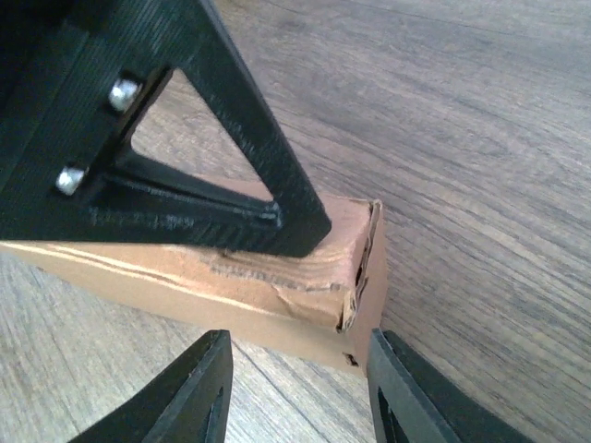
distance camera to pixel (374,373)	9.4 cm
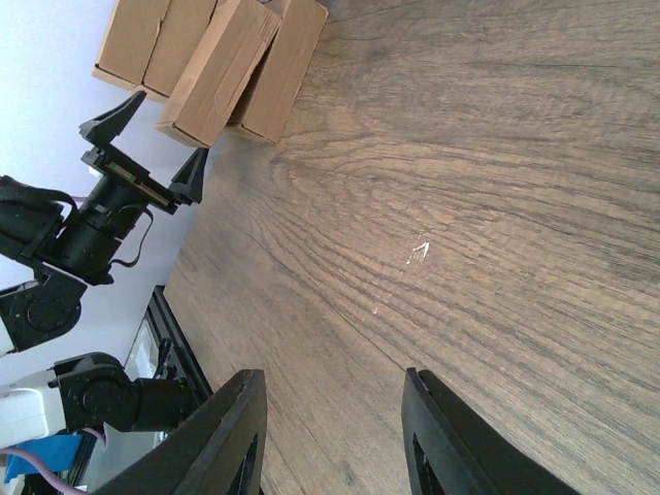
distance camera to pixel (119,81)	52.2 cm
